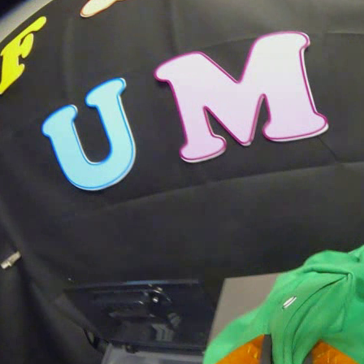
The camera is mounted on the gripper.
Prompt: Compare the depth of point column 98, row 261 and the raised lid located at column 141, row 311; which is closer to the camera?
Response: the raised lid located at column 141, row 311

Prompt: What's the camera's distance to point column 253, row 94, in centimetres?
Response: That's 56.3 centimetres.

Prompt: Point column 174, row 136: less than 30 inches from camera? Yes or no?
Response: yes

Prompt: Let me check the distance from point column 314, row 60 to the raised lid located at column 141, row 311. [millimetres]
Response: Straight line: 680 millimetres.

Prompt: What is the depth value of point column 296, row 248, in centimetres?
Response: That's 66.7 centimetres.

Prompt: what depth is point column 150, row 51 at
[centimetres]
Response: That's 59.9 centimetres.

